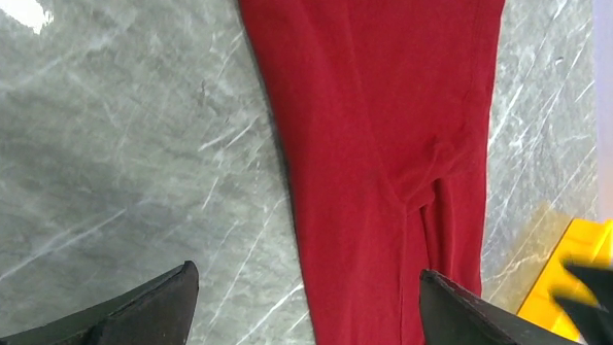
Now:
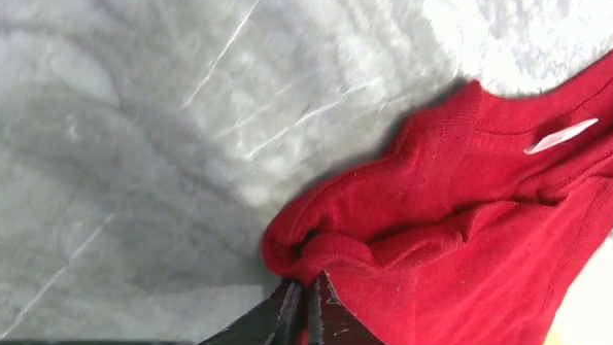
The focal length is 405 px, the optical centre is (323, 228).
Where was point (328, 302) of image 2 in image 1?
on the gripper
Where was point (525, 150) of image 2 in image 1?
out of view
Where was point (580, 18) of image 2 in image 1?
out of view
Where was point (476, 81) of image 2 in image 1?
out of view
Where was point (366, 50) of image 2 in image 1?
out of view
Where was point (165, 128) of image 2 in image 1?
out of view
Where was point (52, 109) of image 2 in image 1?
out of view
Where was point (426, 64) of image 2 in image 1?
out of view
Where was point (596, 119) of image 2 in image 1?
out of view
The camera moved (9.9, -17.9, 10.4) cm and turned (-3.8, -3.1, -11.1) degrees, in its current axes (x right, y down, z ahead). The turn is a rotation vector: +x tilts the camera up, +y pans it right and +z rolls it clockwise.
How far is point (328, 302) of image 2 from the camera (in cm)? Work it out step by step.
Match in image 1: it moves with the camera, so can't triangulate
Depth by eye ≈ 10.7 cm
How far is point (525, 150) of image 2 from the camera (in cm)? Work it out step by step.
Match in image 1: out of view, so can't triangulate
Depth by eye ≈ 18.9 cm
